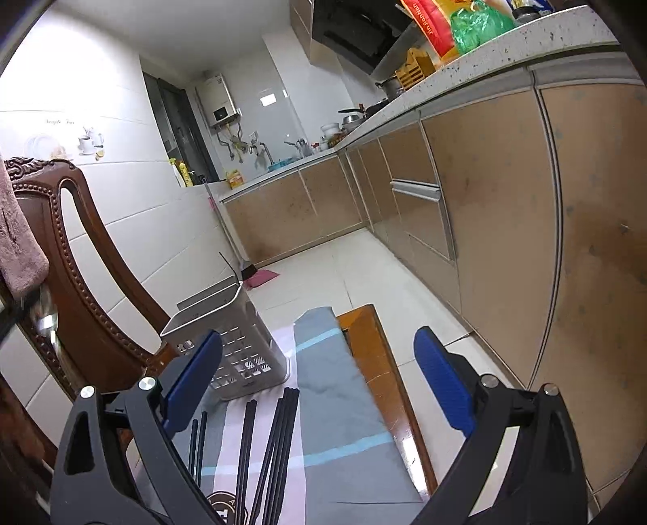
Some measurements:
[request] Determine the additional camera distance of pixel (519, 246) over the table mat at (336, 404). (in centimeters)
[reply] 10.5
[request] depth of the white perforated utensil basket at (239, 343)
(in centimeters)
[reply] 31.9
[request] Which one's nearer, pixel (437, 154) or pixel (280, 236)?
[reply] pixel (437, 154)
[request] I need to know: is pixel (150, 129) over 53 cm from the camera?
[reply] Yes.
[request] How much is the distance from the white perforated utensil basket at (239, 343) to pixel (317, 302)? (in centimeters)
[reply] 110.8
[request] Distance, pixel (491, 175) to the table mat at (336, 404)? (in centimeters)
[reply] 47.9
[request] Guess how far pixel (317, 302) is from the lens. (in centimeters)
[reply] 141.7
[request] What's the distance to pixel (333, 295) from the camera position? (in centimeters)
[reply] 141.4
